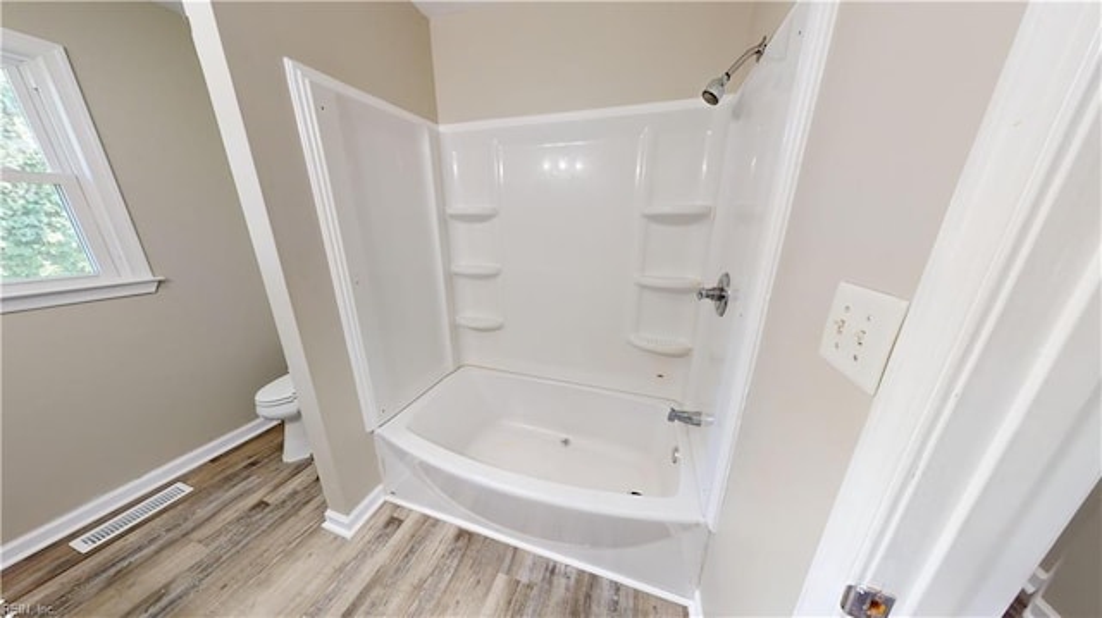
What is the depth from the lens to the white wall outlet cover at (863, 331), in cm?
42.2
